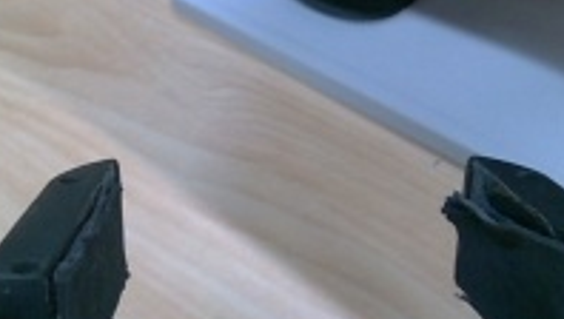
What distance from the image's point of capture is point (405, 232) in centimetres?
24.8

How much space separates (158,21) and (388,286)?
187mm

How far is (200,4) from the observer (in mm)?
322

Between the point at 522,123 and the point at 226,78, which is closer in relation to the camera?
the point at 522,123

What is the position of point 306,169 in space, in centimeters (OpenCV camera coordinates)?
(1.0, 0.4, 26.7)

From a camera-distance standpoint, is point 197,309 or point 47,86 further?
point 47,86

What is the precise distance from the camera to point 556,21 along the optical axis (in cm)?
30.0

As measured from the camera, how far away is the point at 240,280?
238mm

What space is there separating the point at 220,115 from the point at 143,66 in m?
0.053

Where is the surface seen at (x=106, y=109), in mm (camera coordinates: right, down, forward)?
(-84, -24, 292)

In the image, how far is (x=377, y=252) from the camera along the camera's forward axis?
243 mm

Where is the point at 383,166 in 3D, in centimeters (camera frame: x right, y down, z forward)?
(4.2, 0.3, 26.7)

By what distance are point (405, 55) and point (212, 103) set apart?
9.3cm

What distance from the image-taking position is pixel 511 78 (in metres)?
0.279

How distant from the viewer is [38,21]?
0.333m

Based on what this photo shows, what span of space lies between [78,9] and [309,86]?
0.141m

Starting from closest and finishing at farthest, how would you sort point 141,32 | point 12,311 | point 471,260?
point 12,311 < point 471,260 < point 141,32

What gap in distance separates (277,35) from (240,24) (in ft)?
0.069

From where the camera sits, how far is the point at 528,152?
0.254 meters

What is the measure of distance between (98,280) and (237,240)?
16.6 cm

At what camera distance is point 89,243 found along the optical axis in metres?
0.078

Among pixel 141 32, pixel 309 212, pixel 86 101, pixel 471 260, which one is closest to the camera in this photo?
pixel 471 260

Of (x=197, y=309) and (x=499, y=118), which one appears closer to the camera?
(x=197, y=309)
